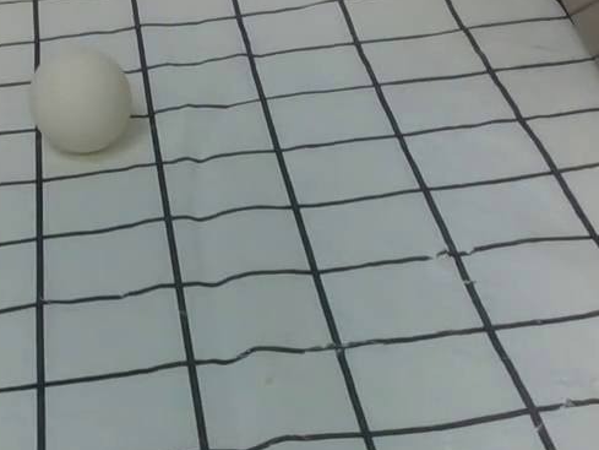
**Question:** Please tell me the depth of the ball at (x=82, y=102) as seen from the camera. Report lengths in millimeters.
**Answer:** 423 millimeters

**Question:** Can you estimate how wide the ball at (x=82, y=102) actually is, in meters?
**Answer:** 0.039 meters

